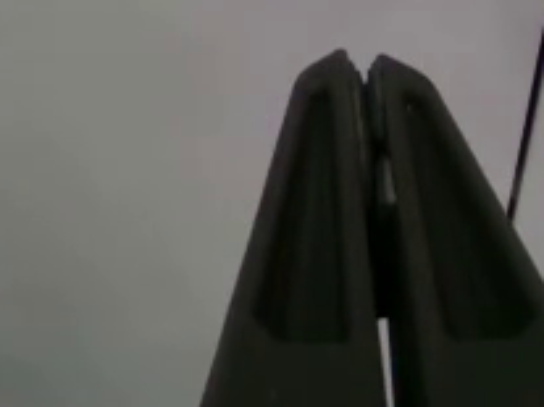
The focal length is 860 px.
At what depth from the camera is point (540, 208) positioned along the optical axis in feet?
1.31

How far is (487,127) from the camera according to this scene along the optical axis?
0.37m

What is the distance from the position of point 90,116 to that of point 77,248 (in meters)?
0.11

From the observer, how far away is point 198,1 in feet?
1.19

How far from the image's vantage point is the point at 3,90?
0.43 m

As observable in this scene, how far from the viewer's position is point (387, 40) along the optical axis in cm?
35.3

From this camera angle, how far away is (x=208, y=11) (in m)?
0.36

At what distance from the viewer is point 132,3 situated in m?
0.37

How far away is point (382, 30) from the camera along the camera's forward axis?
349mm

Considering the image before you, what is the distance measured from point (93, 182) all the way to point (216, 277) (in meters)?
0.09

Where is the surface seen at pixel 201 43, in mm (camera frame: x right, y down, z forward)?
(-31, -71, 378)

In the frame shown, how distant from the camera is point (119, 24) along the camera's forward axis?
1.248ft

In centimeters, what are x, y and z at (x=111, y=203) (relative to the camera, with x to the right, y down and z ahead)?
(-8.6, -0.1, 47.2)

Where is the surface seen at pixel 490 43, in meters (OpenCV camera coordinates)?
(0.089, -0.065, 0.342)
